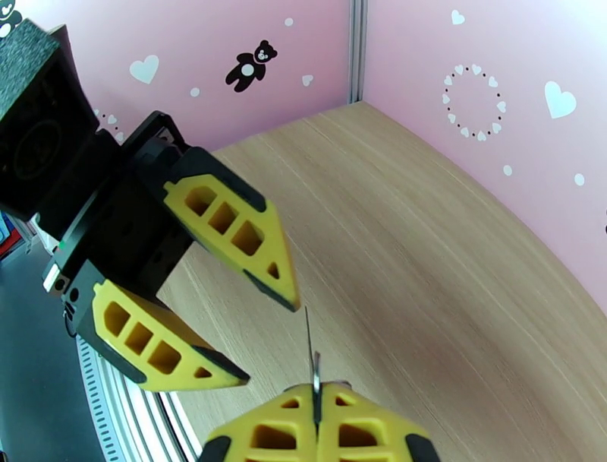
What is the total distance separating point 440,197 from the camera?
60.2cm

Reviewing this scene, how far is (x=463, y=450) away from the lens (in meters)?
0.311

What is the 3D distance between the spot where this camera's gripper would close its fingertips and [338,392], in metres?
0.011

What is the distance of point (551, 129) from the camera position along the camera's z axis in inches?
16.64

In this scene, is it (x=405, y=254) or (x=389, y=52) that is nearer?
(x=405, y=254)

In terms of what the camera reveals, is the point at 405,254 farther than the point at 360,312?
Yes

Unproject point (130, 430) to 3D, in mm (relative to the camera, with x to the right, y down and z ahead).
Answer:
(-262, 270, 325)

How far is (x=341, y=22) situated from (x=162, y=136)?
2.663 feet

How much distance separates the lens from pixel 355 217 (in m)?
0.569

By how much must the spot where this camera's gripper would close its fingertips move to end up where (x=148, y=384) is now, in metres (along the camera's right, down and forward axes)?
(-0.064, 0.005, 0.006)

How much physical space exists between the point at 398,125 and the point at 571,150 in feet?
1.526

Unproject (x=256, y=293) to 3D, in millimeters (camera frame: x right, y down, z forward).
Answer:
(-88, 82, 475)

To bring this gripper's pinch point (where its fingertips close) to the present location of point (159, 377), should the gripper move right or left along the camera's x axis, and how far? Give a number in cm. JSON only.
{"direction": "left", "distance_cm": 5.8}

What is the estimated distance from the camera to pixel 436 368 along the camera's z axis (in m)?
0.391

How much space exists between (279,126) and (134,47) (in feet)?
1.394

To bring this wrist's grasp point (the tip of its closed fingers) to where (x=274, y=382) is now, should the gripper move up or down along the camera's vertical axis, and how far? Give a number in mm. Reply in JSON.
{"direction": "down", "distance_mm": 139}

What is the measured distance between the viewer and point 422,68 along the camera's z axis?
0.643 m

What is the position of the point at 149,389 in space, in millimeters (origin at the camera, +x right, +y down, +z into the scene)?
(-62, 56, 96)

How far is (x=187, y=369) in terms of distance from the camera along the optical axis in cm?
9.9

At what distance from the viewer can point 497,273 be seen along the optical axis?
1.593 feet

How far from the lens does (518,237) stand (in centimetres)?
53.4

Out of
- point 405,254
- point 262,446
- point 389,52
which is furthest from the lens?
point 389,52

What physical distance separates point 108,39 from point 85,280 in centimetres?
65.7

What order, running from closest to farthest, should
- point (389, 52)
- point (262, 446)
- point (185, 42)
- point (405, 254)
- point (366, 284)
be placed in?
point (262, 446)
point (366, 284)
point (405, 254)
point (185, 42)
point (389, 52)

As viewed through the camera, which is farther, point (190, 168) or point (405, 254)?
point (405, 254)

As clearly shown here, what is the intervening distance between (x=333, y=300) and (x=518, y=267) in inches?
13.68

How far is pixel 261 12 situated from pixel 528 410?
37.15 inches
